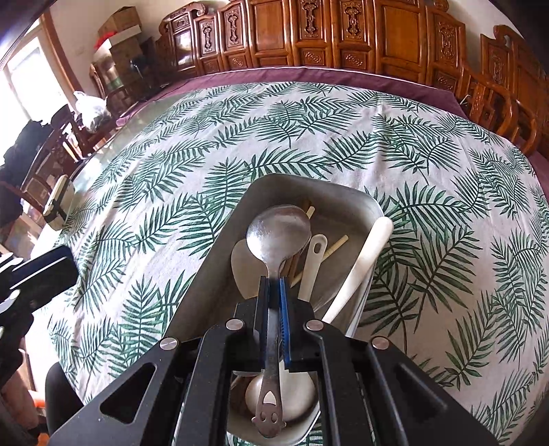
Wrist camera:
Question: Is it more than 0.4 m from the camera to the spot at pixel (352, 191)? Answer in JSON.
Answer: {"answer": false}

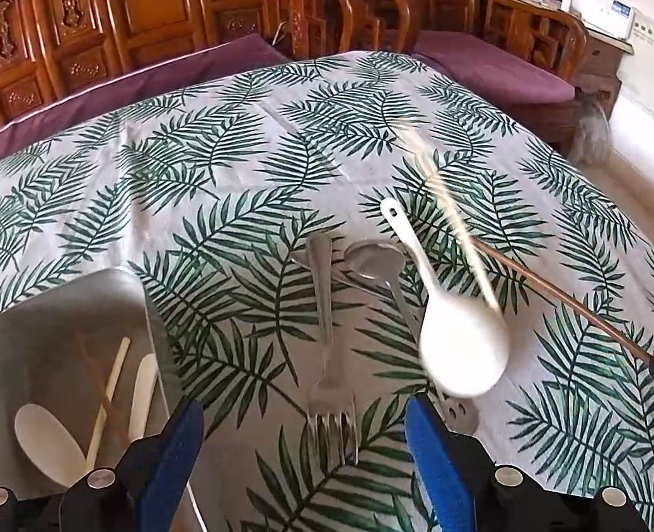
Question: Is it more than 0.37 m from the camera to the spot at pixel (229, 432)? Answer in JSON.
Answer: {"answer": false}

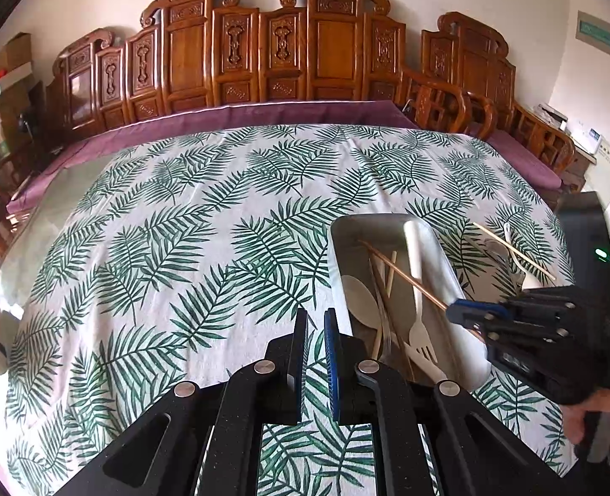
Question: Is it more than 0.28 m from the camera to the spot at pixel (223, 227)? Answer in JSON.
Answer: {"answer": true}

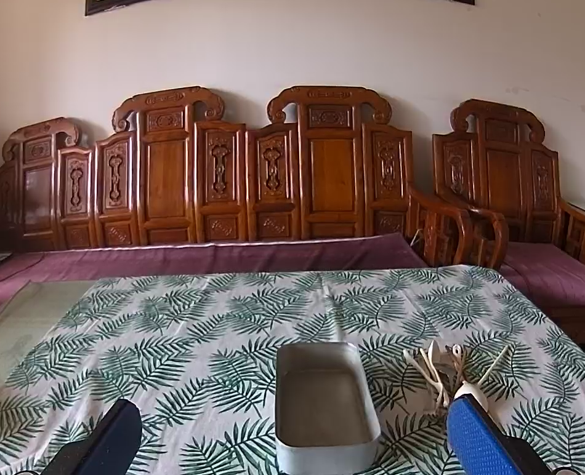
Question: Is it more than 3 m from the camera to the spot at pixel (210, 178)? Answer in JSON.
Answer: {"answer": false}

